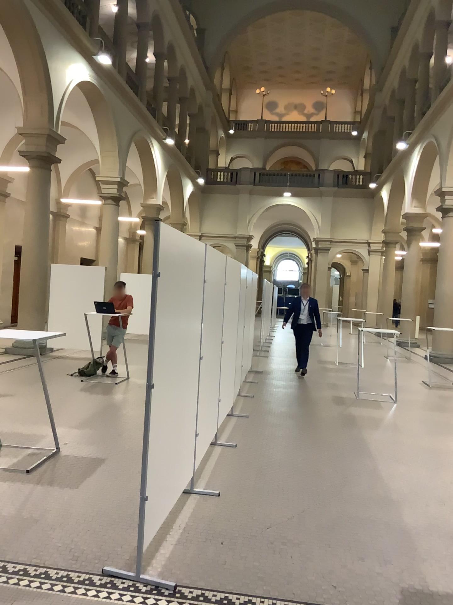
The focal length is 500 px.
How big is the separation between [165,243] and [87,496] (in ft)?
6.77

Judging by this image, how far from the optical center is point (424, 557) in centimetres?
308

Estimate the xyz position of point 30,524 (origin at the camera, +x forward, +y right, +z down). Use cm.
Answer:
(320, -124, 146)

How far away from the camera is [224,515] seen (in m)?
3.48

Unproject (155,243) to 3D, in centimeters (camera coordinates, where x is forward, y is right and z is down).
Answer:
(281, -39, -29)

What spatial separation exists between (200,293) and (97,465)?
1.78 metres

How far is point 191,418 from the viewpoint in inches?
150

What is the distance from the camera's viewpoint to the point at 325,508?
369 centimetres

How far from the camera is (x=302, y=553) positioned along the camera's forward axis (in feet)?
10.0

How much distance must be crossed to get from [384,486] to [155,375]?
2383 millimetres

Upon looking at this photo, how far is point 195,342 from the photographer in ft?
12.5

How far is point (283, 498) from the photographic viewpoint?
381 centimetres

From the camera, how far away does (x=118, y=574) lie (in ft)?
8.77

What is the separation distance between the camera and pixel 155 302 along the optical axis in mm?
2863

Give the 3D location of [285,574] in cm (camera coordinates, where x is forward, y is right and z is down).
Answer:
(282, 34, 157)
